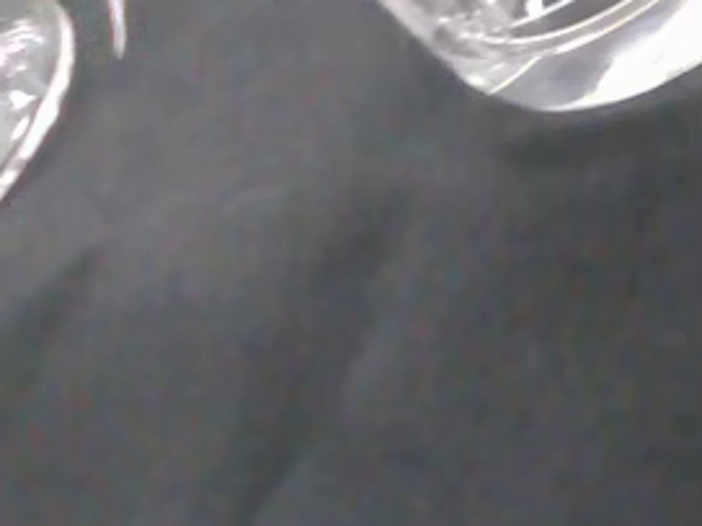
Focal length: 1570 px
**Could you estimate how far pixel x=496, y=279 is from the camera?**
182 millimetres.

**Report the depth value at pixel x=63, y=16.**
306 millimetres.

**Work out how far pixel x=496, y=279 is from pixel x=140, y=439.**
60 millimetres.

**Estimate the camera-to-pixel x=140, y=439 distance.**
215 millimetres.

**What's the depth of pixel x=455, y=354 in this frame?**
180 millimetres.

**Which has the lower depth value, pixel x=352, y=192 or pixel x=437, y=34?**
Pixel x=437, y=34.

